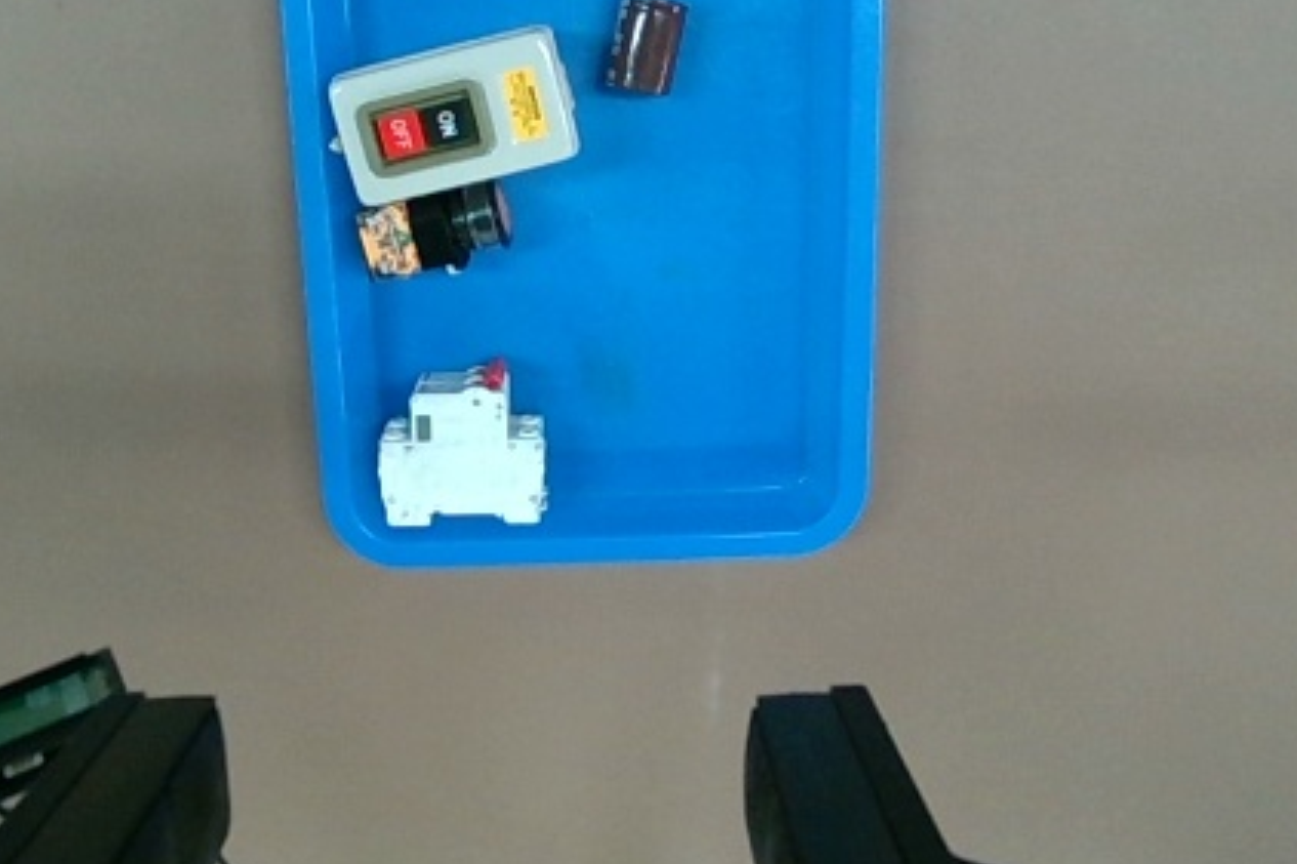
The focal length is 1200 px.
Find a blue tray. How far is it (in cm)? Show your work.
Position in the image: (680, 299)
Endpoints: (300, 212), (878, 195)
Size in the image = √((878 − 300)² + (212 − 195)²) = 578 px
Physical size ≈ 26.3 cm
Distance = focal length × physical size ÷ size in the image = 1200 × 26.3 ÷ 578 = 54.6 cm
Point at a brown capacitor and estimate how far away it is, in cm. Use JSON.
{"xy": [653, 16], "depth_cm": 52.6}
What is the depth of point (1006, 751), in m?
0.646
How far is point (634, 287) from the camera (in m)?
0.582
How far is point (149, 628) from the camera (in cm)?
62.8
